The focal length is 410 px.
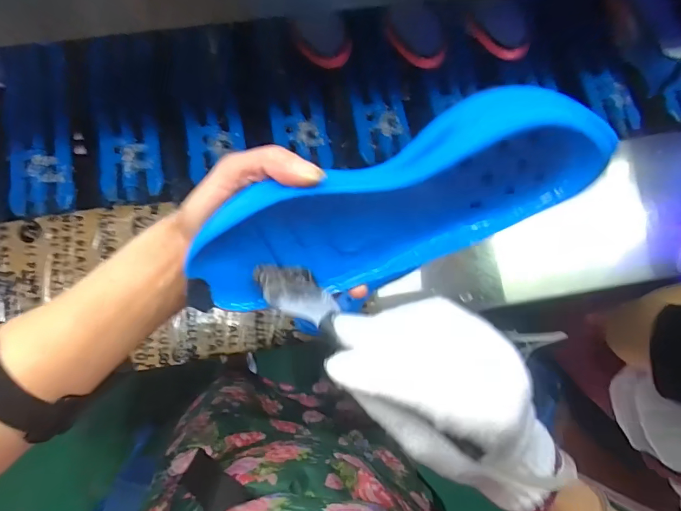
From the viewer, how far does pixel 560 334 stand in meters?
0.476

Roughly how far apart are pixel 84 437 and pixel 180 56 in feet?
3.064

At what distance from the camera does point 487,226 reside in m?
0.260

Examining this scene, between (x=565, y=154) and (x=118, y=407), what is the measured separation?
1.215 metres

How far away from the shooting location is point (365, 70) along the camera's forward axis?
29.10 inches

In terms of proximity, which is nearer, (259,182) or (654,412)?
(259,182)

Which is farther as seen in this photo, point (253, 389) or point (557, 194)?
point (253, 389)

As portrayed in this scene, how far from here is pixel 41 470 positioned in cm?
95.6

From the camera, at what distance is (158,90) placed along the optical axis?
0.686m

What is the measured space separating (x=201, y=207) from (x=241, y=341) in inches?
15.01

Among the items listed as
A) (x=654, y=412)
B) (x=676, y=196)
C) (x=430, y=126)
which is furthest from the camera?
(x=676, y=196)

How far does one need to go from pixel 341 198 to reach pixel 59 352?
0.623ft

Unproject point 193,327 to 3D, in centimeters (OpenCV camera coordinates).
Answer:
(-21.2, 10.4, 59.5)

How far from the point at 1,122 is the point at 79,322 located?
0.635 m

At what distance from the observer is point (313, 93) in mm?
703

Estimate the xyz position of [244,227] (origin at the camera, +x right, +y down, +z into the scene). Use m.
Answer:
(-0.056, -0.017, 0.242)

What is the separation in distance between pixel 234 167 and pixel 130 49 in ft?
1.949

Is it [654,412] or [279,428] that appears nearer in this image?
[279,428]

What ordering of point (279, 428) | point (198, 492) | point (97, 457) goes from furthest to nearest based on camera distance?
1. point (97, 457)
2. point (279, 428)
3. point (198, 492)

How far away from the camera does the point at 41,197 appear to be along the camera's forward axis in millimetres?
648

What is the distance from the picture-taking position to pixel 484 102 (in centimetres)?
22.2

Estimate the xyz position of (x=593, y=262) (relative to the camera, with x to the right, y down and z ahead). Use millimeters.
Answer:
(904, 24, 1471)

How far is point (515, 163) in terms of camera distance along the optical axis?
240 millimetres
